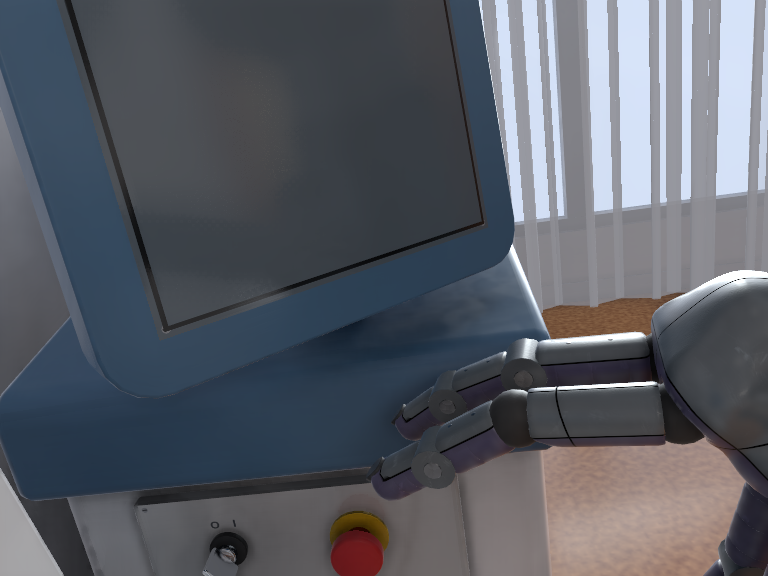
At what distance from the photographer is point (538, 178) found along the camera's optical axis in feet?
9.877

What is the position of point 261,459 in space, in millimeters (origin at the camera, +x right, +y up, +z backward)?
(-76, -106, -378)

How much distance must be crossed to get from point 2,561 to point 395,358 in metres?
0.267

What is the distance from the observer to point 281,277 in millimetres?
288

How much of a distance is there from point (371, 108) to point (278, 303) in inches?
4.35

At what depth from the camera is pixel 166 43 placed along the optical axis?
0.251 m

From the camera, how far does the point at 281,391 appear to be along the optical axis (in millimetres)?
365

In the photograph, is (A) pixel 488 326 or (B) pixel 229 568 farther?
(B) pixel 229 568

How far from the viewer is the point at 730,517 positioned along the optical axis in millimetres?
1275

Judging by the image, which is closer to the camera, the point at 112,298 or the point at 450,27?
the point at 112,298

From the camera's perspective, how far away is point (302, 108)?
11.37 inches

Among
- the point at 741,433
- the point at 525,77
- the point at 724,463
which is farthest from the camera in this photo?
the point at 525,77

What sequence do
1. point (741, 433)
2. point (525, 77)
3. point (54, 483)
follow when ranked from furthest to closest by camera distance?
point (525, 77) → point (54, 483) → point (741, 433)

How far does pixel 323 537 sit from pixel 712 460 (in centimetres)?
135.4

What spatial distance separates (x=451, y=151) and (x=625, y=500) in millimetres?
1269

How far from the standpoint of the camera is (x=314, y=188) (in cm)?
29.5

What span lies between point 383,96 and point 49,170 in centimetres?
16.2

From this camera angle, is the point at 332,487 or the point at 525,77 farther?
the point at 525,77

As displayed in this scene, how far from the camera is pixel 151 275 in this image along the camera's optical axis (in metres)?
0.253

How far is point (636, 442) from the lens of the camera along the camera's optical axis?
0.739ft

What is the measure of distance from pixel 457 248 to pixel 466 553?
0.212 meters

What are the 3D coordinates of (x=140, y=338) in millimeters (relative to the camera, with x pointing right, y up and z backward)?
(-101, -21, -253)

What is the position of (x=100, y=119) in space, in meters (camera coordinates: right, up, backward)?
(-0.111, 0.066, -0.239)
